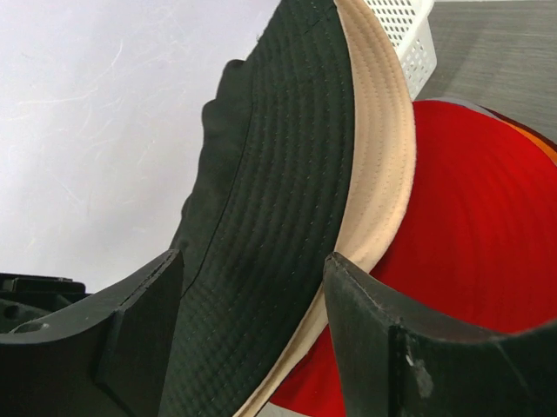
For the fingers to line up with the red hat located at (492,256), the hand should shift 11.9 centimetres right.
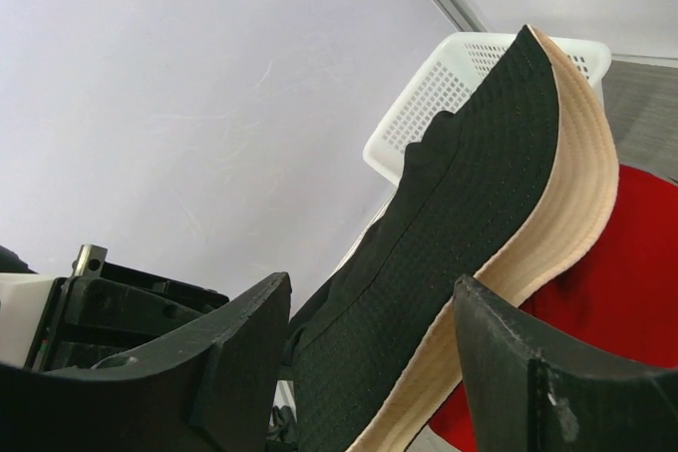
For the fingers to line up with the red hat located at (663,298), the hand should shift 15.4 centimetres right.
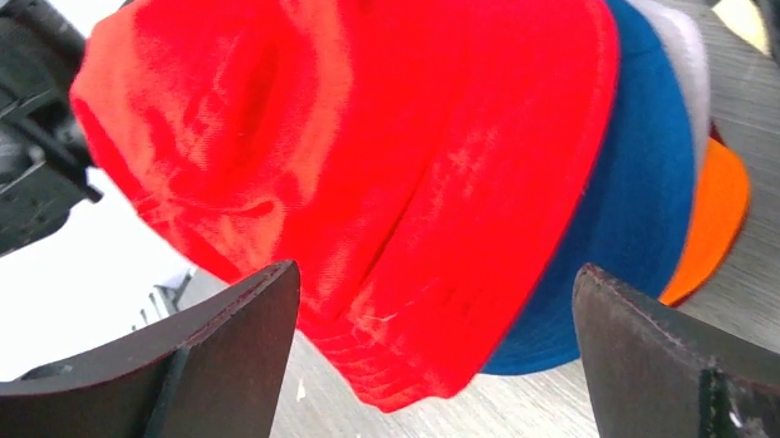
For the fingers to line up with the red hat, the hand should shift 2.7 centimetres left.
